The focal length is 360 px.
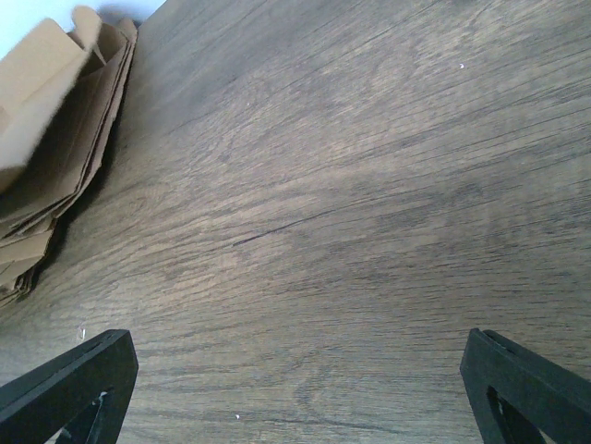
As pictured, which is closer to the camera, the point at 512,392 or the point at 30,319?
the point at 512,392

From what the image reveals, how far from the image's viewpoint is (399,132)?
0.19m

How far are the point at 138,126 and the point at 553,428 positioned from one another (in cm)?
42.7

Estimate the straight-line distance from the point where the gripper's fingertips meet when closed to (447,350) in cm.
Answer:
7.8

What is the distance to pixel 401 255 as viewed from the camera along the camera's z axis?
0.17m

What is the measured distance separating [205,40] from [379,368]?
1.169ft

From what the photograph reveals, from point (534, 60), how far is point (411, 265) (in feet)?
0.35

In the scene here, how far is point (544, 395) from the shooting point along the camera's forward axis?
0.227ft

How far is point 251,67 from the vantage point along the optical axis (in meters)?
0.30

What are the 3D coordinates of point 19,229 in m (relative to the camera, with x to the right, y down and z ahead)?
(-0.298, 0.009, 0.387)

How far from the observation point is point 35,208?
0.38m

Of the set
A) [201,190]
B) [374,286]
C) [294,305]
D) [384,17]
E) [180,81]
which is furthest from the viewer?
[180,81]

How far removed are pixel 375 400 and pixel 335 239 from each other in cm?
7.9

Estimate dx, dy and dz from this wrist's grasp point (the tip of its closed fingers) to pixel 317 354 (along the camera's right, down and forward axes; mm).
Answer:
(10, 31, 82)

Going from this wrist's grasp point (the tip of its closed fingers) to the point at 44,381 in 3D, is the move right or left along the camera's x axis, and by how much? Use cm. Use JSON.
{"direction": "left", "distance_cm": 4.8}

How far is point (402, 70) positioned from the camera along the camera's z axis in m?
0.20

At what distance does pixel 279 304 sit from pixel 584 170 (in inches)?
5.91

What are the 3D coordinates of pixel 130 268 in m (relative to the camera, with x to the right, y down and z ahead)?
(-0.140, 0.040, 0.309)

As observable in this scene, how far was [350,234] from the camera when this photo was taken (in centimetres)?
18.8

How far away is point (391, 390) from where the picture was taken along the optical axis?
0.15 m

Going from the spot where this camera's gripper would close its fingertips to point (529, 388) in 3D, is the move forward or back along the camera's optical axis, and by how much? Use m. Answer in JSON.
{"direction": "back", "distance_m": 0.022}

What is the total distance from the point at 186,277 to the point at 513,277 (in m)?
0.20

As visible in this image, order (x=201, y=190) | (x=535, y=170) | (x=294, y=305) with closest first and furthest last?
(x=535, y=170)
(x=294, y=305)
(x=201, y=190)

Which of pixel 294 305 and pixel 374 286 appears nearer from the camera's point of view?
pixel 374 286

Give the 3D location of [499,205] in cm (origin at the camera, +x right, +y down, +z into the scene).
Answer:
(8.6, -0.7, 14.9)

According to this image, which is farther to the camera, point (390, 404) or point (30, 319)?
point (30, 319)

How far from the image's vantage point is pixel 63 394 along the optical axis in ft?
0.23
